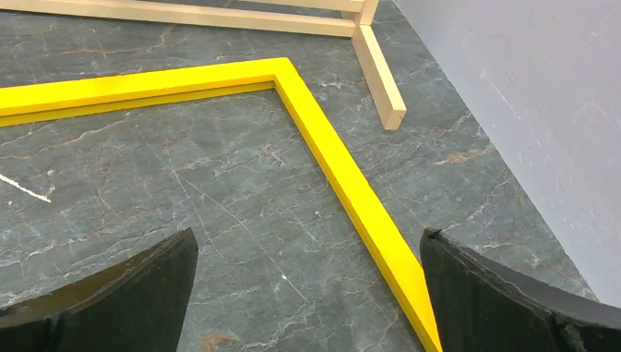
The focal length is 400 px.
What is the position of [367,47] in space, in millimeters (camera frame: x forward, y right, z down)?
(378, 54, -120)

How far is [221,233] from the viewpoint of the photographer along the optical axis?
249 mm

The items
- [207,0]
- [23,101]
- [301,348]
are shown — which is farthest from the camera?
[207,0]

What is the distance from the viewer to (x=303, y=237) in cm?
25.8

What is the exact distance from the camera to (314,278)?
24.1cm

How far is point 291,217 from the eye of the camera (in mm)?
267

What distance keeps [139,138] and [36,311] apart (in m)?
0.231

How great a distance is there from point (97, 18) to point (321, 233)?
0.287 meters

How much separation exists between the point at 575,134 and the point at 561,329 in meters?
0.316

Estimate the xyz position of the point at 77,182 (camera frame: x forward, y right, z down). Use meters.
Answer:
(0.253, -0.148, 0.004)

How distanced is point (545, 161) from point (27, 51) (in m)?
0.443

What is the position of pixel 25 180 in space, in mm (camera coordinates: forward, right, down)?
(247, -178, 3)

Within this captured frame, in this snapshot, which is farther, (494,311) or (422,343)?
(422,343)

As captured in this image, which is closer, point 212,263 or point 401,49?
point 212,263

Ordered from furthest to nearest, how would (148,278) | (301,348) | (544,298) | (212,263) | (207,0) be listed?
1. (207,0)
2. (212,263)
3. (301,348)
4. (148,278)
5. (544,298)

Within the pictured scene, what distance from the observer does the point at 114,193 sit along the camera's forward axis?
0.253 metres

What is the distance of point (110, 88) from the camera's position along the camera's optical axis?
0.936 ft

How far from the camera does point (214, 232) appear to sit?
9.79 inches

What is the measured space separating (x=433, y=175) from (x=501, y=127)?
12.5 cm

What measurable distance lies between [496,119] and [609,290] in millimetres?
179

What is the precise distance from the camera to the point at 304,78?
1.196 ft

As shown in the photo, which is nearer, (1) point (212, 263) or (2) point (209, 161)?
(1) point (212, 263)

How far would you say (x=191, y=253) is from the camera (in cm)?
14.1
